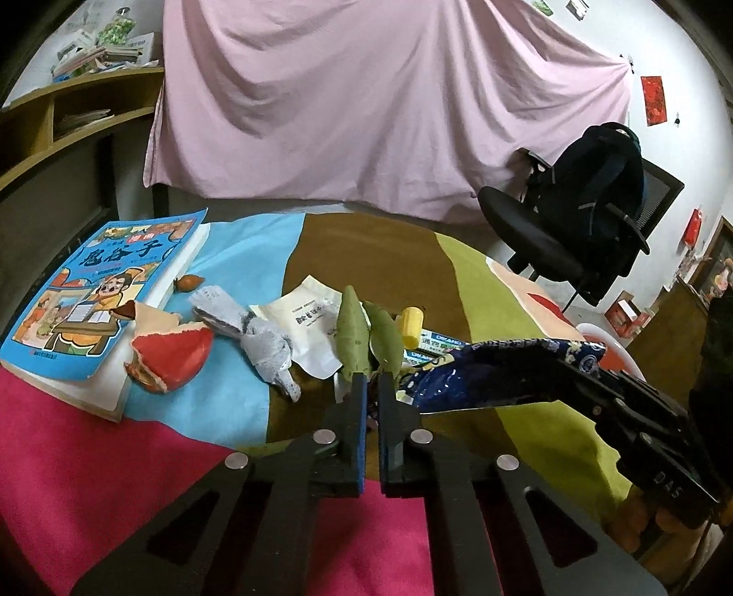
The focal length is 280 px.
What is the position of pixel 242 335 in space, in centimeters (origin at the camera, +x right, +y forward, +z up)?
(-6.4, 13.3, -1.3)

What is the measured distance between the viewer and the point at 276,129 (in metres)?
0.72

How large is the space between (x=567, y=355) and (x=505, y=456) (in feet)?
0.28

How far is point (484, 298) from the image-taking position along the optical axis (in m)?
0.25

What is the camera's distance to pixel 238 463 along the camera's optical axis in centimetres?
6.3

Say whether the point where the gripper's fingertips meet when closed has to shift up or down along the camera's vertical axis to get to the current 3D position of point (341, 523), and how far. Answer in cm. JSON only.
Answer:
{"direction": "down", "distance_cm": 5.3}

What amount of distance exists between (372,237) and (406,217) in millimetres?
834

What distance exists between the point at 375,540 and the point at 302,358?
0.322 feet

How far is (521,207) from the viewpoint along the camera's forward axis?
81.1 centimetres

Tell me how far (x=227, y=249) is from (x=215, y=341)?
0.12 m

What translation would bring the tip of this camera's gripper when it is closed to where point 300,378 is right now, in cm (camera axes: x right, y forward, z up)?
(-3.4, 0.9, 0.0)

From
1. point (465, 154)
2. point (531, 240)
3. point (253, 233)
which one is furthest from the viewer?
point (465, 154)

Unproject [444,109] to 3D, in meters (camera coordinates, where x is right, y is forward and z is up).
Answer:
(0.257, 0.750, 0.674)

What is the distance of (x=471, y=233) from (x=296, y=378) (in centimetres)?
115.3

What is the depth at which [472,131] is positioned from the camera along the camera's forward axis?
0.80 meters

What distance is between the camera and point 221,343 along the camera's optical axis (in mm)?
139

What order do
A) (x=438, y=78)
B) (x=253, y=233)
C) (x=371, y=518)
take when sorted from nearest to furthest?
(x=371, y=518), (x=253, y=233), (x=438, y=78)

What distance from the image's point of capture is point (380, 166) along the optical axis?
34.61 inches

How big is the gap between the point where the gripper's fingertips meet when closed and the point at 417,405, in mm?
27

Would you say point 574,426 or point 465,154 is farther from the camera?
point 465,154

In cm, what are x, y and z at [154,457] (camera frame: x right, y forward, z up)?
(-9.7, 8.6, -6.7)

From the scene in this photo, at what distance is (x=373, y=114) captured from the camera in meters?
0.75

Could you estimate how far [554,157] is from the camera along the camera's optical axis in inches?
33.35

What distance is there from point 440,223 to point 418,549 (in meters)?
1.13

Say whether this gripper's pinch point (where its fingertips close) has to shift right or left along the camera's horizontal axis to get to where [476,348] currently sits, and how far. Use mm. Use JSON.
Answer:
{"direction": "right", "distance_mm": 53}

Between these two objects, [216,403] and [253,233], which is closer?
[216,403]

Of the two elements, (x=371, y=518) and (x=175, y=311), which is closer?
(x=371, y=518)
